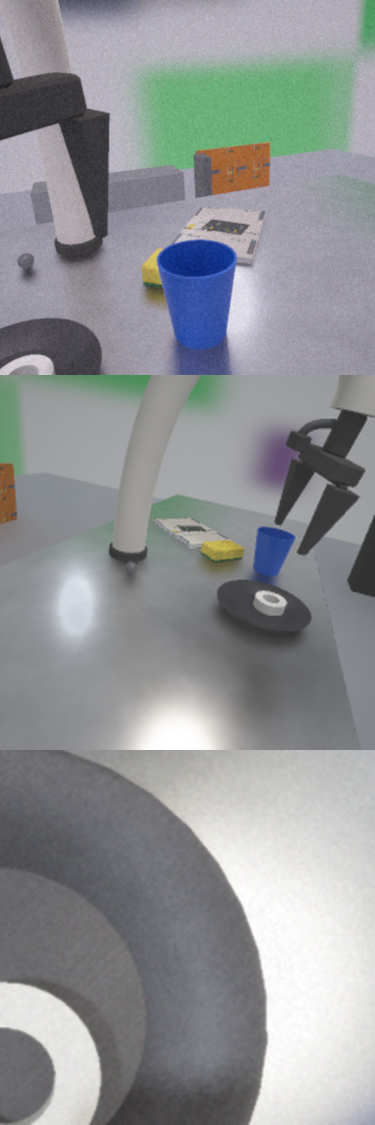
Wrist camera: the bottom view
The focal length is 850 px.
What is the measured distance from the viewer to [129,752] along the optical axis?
0.29 metres

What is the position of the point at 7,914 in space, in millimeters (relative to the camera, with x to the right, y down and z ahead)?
(-59, -7, 277)

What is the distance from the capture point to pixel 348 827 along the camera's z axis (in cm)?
30.2

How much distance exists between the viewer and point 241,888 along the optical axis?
0.29 meters

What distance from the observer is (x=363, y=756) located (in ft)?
1.00

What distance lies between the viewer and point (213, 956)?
27.8cm

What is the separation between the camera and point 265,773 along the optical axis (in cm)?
29.8

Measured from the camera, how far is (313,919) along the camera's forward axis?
0.30 m

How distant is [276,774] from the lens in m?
0.30

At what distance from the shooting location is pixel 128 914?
0.28m
